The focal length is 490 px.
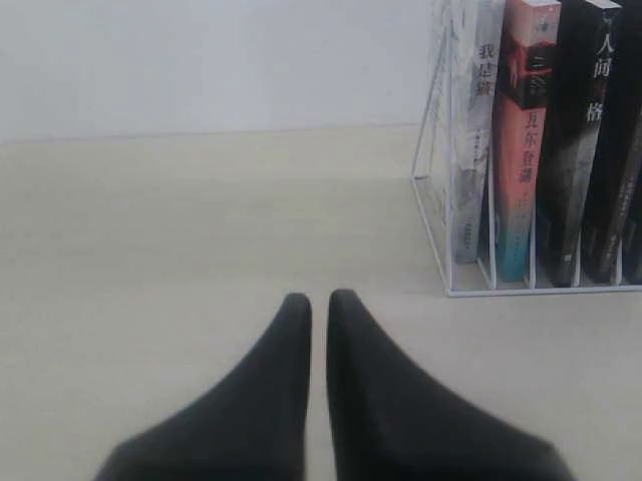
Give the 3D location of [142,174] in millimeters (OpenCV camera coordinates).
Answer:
(-212, -52, 597)

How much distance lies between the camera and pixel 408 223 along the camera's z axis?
47.9cm

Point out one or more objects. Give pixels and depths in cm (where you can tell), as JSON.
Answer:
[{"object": "pink-and-teal-spined book", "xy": [524, 140], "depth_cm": 33.3}, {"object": "white-spined book", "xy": [473, 130], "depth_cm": 35.6}, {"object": "rack", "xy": [433, 190]}]

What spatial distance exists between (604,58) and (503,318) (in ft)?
0.617

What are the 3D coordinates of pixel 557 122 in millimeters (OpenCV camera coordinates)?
(162, -65, 339)

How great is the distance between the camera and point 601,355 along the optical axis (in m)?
0.338

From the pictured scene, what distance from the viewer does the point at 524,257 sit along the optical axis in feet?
1.274

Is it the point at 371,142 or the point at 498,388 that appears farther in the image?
the point at 371,142

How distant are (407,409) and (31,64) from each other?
721mm

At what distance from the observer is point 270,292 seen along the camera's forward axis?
0.408 metres

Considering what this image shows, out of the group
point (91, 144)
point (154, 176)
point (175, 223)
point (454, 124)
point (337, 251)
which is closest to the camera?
point (454, 124)

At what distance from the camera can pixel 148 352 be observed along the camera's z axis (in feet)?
1.184

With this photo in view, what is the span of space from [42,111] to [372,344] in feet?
2.361

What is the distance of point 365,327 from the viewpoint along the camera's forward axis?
3.78 inches

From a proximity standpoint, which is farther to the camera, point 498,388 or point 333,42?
point 333,42

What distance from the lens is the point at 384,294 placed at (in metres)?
0.399

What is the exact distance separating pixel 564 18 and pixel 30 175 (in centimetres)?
59.2

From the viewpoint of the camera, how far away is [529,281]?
39.2 centimetres
